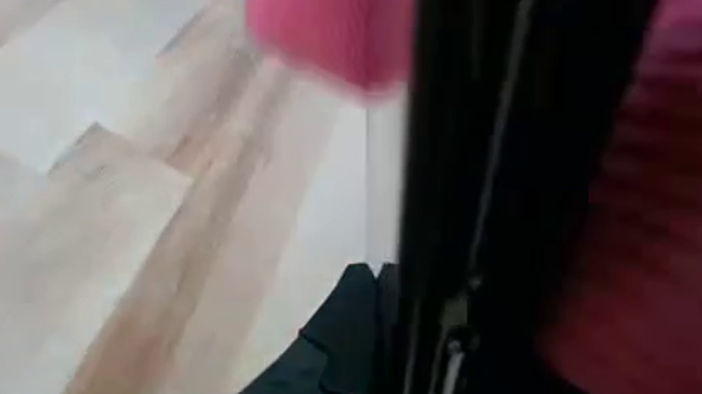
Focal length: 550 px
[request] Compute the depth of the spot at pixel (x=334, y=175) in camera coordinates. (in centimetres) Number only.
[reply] 26.4
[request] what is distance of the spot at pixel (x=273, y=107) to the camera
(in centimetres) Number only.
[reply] 26.9
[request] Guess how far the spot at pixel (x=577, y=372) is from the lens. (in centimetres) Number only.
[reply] 5.7
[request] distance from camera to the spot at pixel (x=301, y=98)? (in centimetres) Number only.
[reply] 28.5
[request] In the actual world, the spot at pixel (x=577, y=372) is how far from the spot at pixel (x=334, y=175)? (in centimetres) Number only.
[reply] 21.2
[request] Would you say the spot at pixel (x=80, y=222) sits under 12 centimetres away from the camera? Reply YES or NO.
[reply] NO
